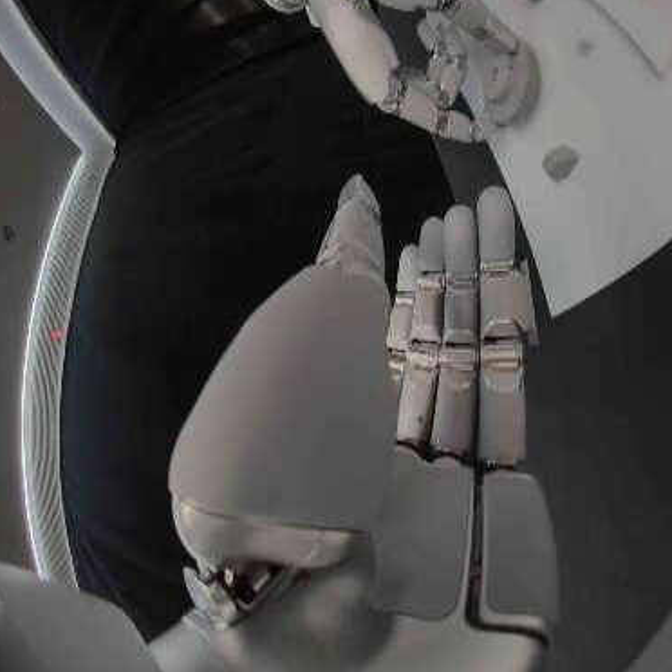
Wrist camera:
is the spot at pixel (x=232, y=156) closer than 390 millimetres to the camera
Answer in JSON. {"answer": false}
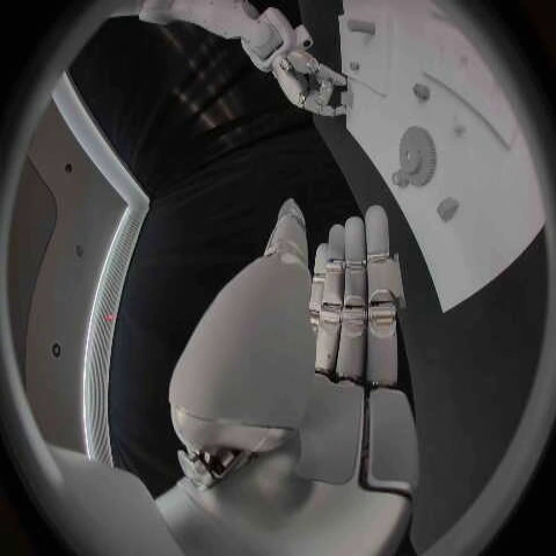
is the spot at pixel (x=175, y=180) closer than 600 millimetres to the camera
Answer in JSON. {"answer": false}
